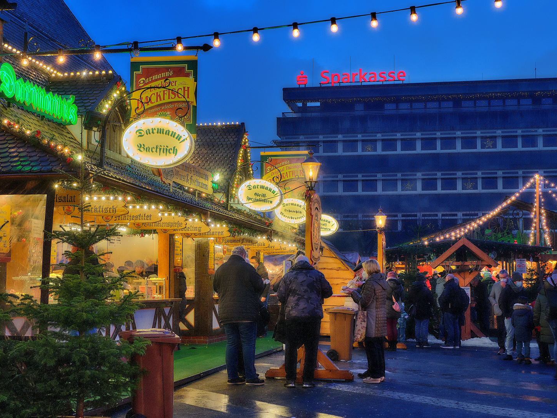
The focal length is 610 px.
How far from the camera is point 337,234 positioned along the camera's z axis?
67559mm

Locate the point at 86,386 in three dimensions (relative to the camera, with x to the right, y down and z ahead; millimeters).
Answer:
(-1685, 1556, 5343)

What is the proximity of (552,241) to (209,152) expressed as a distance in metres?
25.5

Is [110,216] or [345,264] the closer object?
[110,216]

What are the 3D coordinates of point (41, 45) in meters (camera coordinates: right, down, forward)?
(-6.51, -4.50, 16.72)

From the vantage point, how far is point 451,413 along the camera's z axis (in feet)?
23.8

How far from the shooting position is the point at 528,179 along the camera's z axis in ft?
255

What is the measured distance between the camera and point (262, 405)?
7545 mm

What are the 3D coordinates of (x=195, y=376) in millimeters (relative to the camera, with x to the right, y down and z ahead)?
(-1312, 2632, 9612)

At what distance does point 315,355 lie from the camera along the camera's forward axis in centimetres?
909

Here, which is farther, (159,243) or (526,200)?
(526,200)

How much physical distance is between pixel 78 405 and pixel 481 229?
40367mm

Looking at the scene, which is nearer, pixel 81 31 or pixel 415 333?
pixel 415 333

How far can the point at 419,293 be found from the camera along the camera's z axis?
50.1 feet

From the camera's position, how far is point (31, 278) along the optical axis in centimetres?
967

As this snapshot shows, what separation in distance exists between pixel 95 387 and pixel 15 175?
404cm

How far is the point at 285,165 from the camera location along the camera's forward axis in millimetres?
20257

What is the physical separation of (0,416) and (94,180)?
3.76m

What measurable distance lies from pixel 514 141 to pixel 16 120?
258ft

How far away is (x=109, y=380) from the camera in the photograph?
5.52 meters

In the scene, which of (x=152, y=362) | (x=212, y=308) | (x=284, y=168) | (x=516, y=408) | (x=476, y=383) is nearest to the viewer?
(x=152, y=362)

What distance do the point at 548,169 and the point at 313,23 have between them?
77846 millimetres

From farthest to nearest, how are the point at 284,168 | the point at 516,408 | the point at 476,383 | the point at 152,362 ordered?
the point at 284,168 → the point at 476,383 → the point at 516,408 → the point at 152,362
